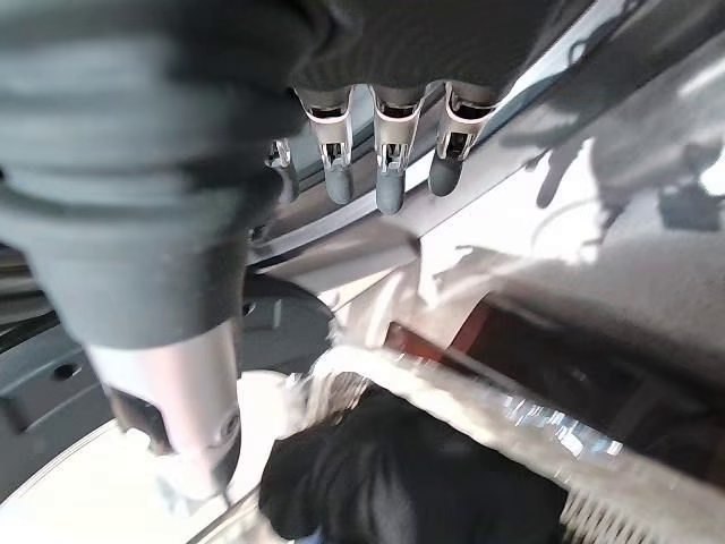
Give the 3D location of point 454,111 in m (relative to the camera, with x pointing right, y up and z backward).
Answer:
(0.039, 0.064, -0.129)

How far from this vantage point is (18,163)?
4.6 centimetres

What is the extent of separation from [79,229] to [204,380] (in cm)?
3.7

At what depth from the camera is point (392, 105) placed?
131mm

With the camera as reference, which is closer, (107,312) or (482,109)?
(107,312)

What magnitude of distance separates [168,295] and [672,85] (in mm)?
433

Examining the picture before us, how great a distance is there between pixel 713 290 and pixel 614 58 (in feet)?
1.058

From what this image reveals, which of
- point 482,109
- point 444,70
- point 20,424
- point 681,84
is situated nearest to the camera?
point 444,70

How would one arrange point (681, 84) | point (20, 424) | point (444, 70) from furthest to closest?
point (681, 84)
point (20, 424)
point (444, 70)

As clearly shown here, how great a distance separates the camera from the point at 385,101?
12.9 centimetres

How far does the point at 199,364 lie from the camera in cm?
7.1

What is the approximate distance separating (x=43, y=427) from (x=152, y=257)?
0.725 ft

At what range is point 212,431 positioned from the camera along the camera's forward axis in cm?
8.1

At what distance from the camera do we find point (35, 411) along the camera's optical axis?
7.65 inches

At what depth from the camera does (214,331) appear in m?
0.069

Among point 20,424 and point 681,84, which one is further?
point 681,84

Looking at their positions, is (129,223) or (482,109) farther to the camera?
(482,109)

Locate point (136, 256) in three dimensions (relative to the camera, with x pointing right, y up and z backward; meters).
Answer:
(-0.031, 0.005, -0.054)

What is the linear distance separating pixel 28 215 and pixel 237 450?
0.246ft

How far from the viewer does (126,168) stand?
48mm

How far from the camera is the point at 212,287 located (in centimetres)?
6.4

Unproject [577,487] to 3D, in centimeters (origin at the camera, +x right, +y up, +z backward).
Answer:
(11.4, -9.8, -17.7)

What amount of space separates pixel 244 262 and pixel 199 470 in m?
0.052
